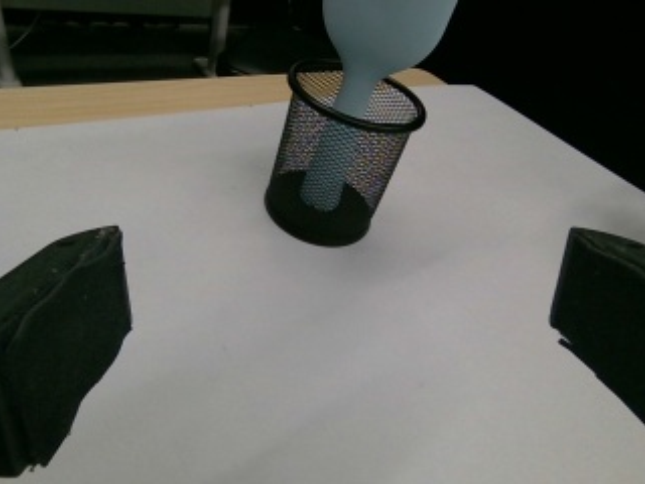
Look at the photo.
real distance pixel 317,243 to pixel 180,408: 15 cm
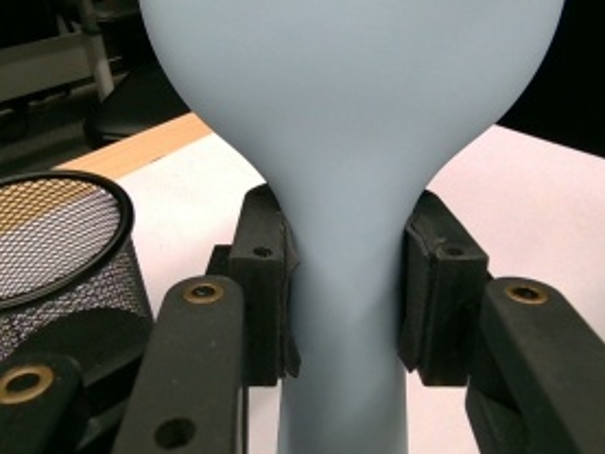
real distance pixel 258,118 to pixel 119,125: 96 cm
